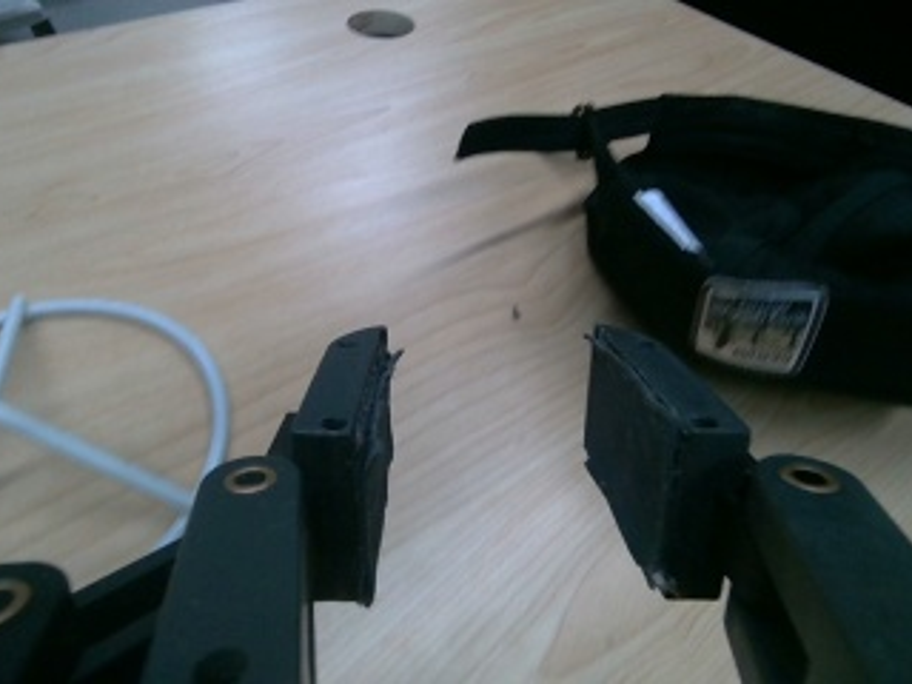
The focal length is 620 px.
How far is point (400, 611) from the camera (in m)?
0.181
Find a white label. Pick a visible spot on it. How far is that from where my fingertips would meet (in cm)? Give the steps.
Where the fingertips would meet: at (481, 377), depth: about 11.2 cm
White label: at (759, 317), depth: about 18.3 cm
Forward = object depth - fingertip depth = 18.3 - 11.2 = 7.1 cm
Right of the fingertips: about 9.0 cm
Down from the fingertips: about -1.4 cm
Straight-line distance = sqrt(forward^2 + right^2 + down^2) = sqrt(7.1^2 + 9.0^2 + (-1.4)^2) = 11.5 cm
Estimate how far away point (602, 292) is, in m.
0.275
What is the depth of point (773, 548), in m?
0.062
